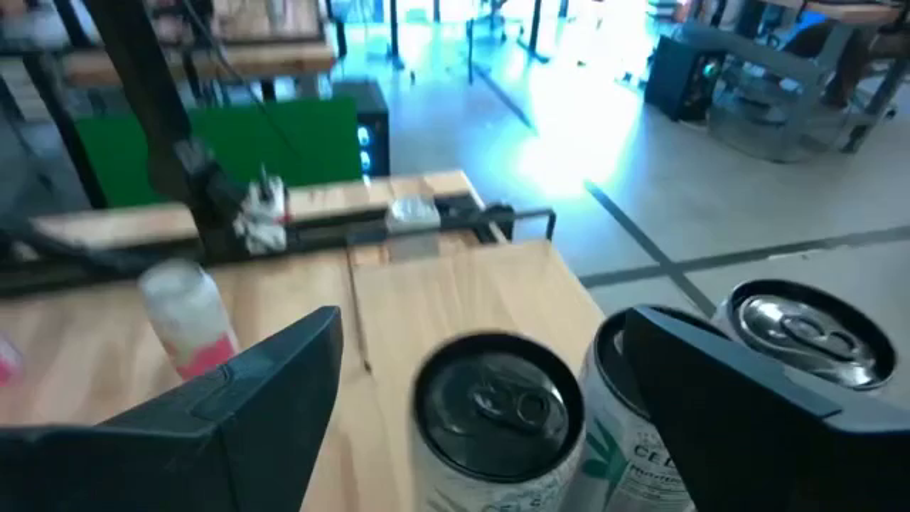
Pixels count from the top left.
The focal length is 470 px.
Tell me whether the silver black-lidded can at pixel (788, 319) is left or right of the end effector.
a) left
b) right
b

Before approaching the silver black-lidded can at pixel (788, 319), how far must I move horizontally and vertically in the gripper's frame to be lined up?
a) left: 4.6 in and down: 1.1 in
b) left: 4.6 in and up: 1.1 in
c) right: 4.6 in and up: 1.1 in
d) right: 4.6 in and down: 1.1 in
d

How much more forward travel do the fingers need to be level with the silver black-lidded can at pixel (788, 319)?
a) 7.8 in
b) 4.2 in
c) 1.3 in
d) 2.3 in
d

